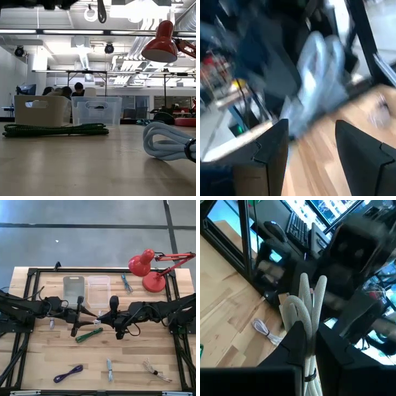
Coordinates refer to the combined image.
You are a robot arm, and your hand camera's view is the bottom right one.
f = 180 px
depth at point (204, 289)	42.7 cm.
camera range to point (358, 220)	17.7 cm.
depth of point (281, 333)	55.1 cm.
point (282, 359) depth from viewpoint	6.2 cm.
further back: point (288, 267) or point (262, 338)	Point (262, 338).
